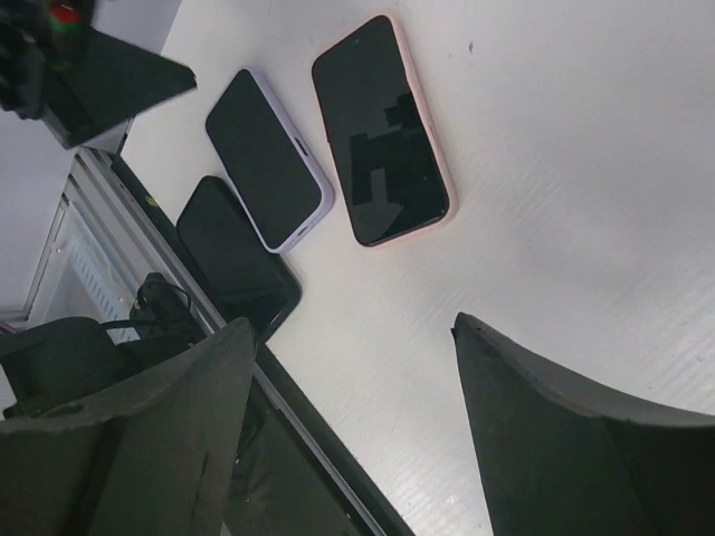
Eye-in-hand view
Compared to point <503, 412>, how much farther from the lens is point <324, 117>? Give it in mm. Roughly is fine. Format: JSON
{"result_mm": 215}

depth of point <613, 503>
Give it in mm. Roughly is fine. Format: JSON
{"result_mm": 61}

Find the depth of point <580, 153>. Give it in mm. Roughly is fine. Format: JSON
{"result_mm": 238}

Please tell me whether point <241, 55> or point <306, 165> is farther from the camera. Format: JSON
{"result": "point <241, 55>"}

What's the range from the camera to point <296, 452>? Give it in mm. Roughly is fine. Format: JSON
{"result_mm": 355}

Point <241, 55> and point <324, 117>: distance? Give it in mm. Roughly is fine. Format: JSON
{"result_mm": 122}

